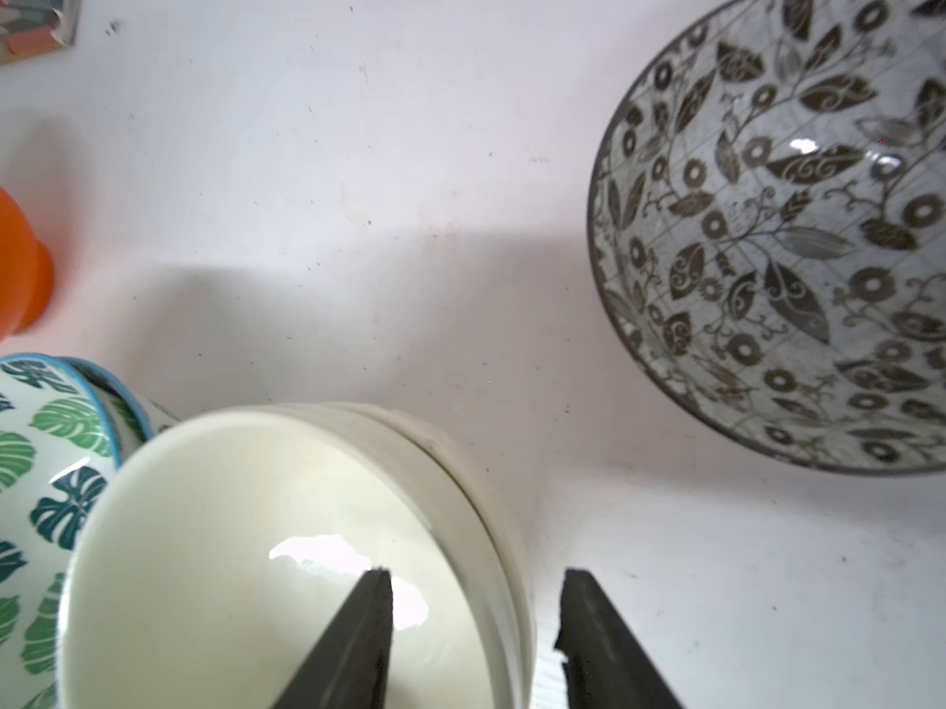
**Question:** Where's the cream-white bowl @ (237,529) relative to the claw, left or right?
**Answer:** Confirmed: left.

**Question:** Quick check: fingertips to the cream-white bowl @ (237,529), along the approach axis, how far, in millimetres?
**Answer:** Approx. 25 millimetres.

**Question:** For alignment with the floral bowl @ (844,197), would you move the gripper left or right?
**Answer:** Right, that's it.

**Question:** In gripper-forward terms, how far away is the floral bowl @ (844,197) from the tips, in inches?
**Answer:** The floral bowl @ (844,197) is 3 inches ahead.

